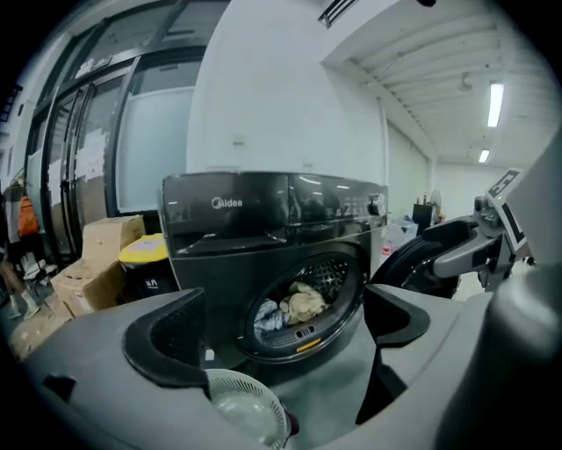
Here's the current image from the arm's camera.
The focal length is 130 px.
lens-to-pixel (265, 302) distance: 514 mm
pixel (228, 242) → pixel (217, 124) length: 1022 mm
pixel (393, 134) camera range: 1835 mm
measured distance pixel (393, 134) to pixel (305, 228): 3114 mm
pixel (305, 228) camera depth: 243 mm
